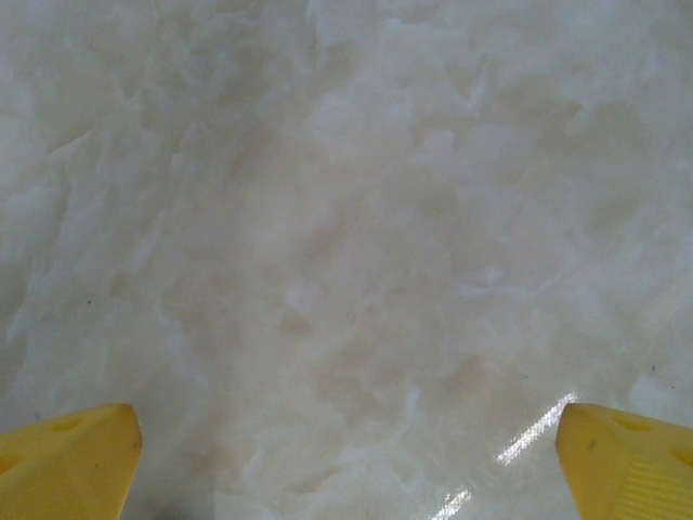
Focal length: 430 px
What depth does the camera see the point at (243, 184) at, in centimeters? I'd estimate 18.0 centimeters.
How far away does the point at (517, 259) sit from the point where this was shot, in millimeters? It's roughly 167 millimeters from the lens.
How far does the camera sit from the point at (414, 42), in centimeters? It's about 17.4 centimeters away.
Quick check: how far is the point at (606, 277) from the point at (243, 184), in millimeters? Best guess: 150 millimeters.
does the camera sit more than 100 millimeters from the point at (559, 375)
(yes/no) yes
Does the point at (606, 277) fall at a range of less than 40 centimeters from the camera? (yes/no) yes
